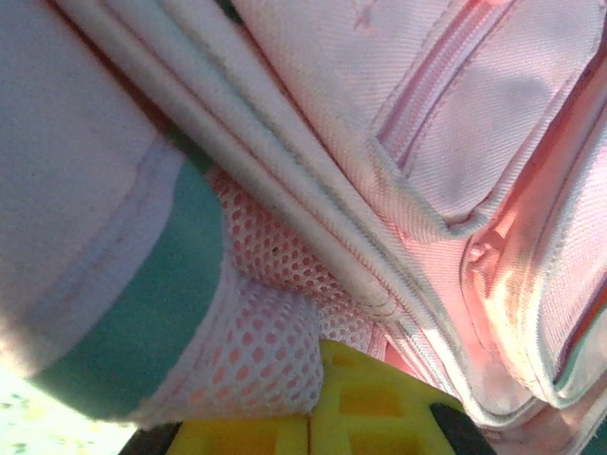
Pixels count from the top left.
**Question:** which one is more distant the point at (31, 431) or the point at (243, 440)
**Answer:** point at (31, 431)

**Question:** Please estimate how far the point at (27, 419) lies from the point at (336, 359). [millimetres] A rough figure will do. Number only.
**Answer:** 100

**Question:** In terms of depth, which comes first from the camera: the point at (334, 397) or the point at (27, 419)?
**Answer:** point at (334, 397)

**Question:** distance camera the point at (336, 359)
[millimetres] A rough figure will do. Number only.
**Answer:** 76

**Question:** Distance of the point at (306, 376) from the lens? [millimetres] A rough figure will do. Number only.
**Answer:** 60

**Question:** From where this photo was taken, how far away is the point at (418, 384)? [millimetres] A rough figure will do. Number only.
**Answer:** 68

